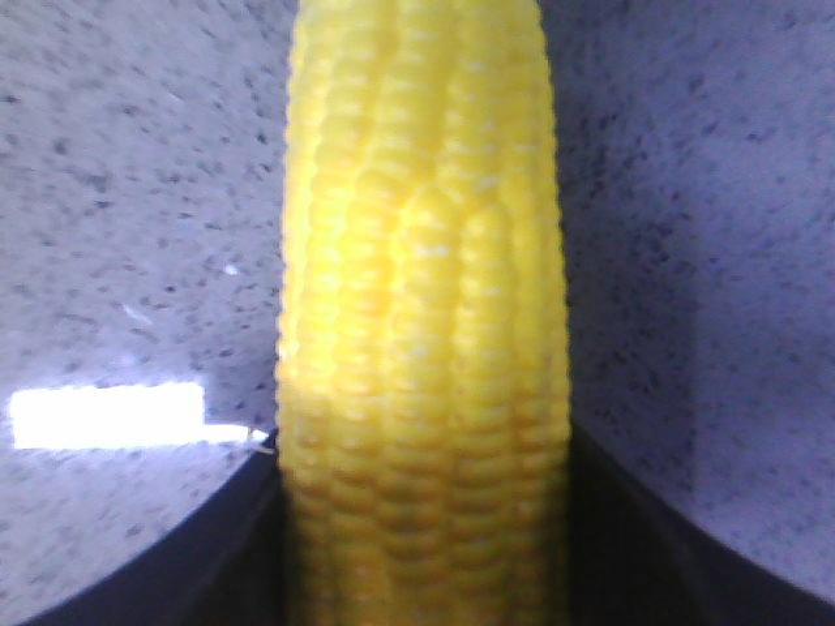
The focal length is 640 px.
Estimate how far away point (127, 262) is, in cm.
14.4
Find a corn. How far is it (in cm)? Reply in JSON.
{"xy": [422, 371], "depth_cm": 8.4}
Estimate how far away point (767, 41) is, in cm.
14.2
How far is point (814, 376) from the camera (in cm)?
15.3
